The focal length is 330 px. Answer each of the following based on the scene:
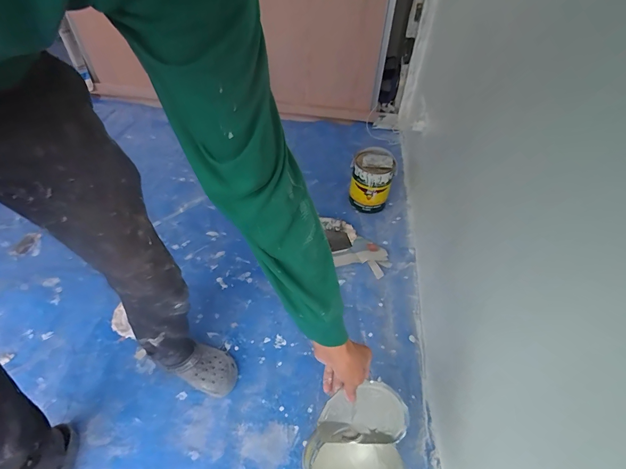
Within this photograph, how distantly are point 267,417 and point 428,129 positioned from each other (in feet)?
3.642

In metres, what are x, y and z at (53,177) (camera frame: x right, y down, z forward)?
(-0.344, -0.076, 0.437)

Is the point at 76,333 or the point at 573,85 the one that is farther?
the point at 76,333

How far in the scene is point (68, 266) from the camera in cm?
111.8

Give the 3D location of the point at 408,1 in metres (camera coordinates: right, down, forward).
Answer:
(0.468, -1.146, 1.623)

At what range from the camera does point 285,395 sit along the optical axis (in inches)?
33.64

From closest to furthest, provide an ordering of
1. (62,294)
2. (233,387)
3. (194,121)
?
(194,121) < (233,387) < (62,294)

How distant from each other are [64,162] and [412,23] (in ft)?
4.971

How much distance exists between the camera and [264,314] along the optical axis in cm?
101.5

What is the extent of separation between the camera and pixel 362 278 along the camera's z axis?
1.121 meters

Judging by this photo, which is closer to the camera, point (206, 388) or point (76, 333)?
point (206, 388)

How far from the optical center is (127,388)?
2.806 feet

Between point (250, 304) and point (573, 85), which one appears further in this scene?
point (250, 304)

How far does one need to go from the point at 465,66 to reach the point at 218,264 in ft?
3.221

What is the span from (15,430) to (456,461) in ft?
3.681

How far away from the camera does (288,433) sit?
0.797m

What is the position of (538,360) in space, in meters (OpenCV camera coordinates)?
(0.651, 0.364, 0.950)

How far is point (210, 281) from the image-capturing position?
42.96 inches

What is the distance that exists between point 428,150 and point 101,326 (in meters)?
1.315

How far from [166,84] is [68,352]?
0.980 m

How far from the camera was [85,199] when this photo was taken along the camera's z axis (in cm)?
45.6

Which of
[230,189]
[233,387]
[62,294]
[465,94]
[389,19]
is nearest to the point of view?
[230,189]

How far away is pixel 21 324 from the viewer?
966 mm
